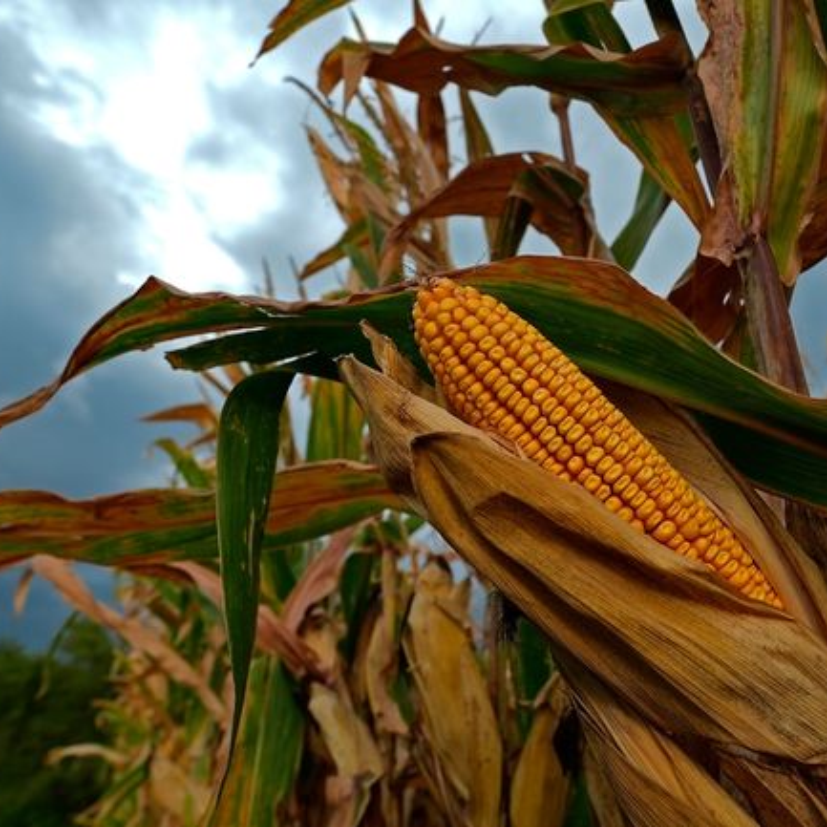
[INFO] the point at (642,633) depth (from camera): 29.6 centimetres.
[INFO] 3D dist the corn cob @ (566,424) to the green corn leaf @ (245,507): 17.3 centimetres.
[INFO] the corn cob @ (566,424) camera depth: 32.1 centimetres.
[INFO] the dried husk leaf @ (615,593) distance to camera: 30.1 centimetres.
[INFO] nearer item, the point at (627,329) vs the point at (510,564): The point at (510,564).
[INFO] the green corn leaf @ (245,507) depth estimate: 42.4 centimetres.
